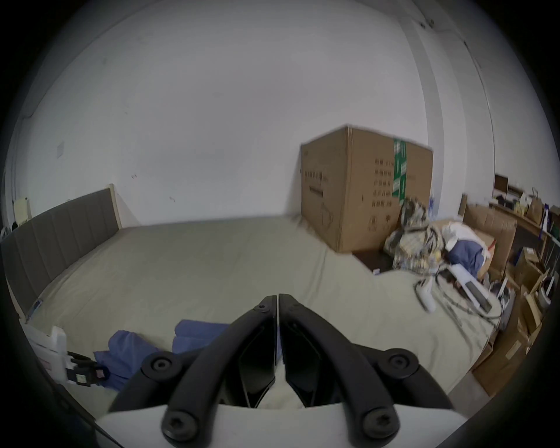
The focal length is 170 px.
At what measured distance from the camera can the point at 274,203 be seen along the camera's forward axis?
115.4 centimetres

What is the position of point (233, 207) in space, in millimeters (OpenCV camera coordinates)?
(-324, -120, 1117)

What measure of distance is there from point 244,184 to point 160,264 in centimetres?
73.0

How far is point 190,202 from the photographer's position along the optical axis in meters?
1.056

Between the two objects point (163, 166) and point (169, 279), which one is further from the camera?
point (163, 166)

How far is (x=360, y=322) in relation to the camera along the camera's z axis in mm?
320

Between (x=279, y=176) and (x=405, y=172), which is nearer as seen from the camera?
(x=405, y=172)

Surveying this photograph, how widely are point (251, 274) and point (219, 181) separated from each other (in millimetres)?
759

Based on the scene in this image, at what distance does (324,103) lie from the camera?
0.949 m

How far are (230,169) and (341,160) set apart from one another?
74.6 centimetres

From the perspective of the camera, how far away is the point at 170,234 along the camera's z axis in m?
0.831

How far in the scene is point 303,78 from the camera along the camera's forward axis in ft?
2.845

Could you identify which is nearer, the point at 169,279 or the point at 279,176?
the point at 169,279

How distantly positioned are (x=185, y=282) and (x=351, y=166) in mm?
680

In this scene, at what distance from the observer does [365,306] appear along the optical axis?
0.365 metres

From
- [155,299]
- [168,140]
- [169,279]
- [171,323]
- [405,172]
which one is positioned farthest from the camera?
[168,140]

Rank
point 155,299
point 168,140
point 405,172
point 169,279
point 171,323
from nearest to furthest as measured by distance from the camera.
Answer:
point 171,323
point 155,299
point 169,279
point 405,172
point 168,140

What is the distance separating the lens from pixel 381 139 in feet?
1.631

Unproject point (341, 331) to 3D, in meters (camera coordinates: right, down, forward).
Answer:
(0.136, 0.238, 0.305)

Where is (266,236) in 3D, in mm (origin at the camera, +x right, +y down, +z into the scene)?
(-69, 57, 814)

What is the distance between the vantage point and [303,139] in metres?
1.032

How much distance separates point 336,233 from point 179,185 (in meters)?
1.043

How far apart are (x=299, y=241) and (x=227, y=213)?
24.07 inches
